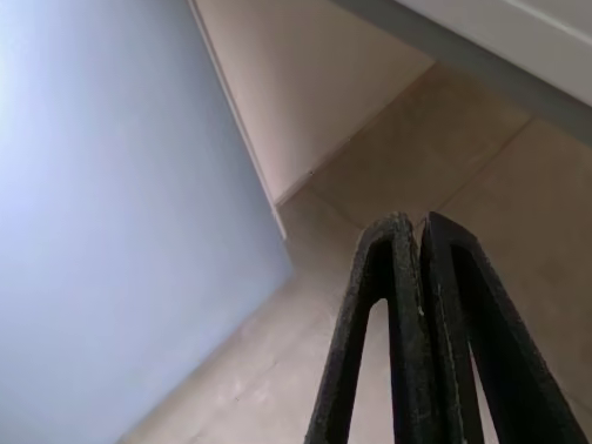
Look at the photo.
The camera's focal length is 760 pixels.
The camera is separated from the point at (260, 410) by 115.8 cm.
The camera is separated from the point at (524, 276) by 118.6 cm.
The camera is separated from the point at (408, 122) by 137.0 cm.
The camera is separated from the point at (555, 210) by 123.7 cm.
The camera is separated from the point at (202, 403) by 117.8 cm.
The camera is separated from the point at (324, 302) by 122.0 cm.
